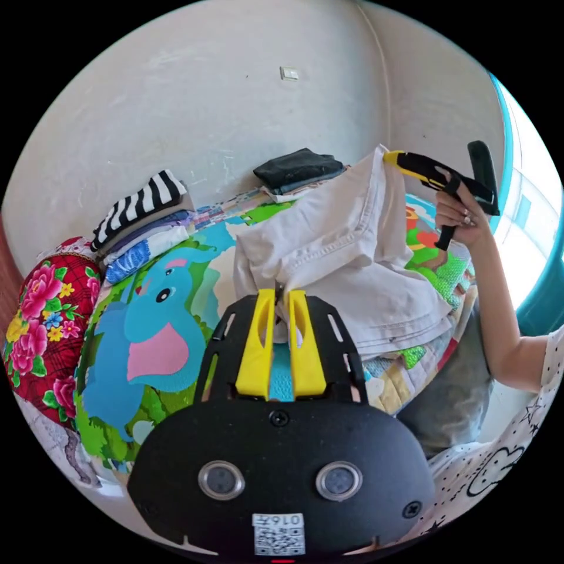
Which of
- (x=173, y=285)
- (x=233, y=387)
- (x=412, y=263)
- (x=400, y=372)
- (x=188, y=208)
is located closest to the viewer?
(x=233, y=387)

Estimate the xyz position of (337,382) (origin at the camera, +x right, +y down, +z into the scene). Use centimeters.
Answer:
(2.2, 4.1, 6.1)

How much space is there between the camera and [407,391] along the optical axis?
0.18 metres

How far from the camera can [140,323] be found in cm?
32.2

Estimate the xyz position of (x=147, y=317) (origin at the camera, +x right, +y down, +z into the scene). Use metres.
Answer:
(-0.356, 0.080, 0.333)

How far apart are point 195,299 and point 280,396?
0.931 ft

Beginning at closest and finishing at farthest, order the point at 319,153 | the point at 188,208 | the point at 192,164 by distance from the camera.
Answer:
the point at 188,208 < the point at 192,164 < the point at 319,153

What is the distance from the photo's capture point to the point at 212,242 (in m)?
0.53

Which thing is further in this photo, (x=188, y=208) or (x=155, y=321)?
(x=188, y=208)

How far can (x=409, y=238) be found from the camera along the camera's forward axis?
38.0 cm

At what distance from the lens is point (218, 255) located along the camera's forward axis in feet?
1.52

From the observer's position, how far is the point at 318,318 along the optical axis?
92 millimetres

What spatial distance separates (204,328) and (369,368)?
29.8cm

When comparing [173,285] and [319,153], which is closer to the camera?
[173,285]

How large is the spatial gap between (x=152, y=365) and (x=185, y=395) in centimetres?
11.0

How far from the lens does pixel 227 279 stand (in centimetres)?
38.1

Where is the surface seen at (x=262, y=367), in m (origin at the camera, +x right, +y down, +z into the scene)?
(-0.010, 0.036, 0.068)

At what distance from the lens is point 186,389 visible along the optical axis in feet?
0.70

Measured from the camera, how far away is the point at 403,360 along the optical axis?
20.1cm

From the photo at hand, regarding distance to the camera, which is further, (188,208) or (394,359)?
(188,208)

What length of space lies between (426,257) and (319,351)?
0.43m

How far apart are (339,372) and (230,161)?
106.9 centimetres

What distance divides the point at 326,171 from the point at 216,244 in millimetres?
578
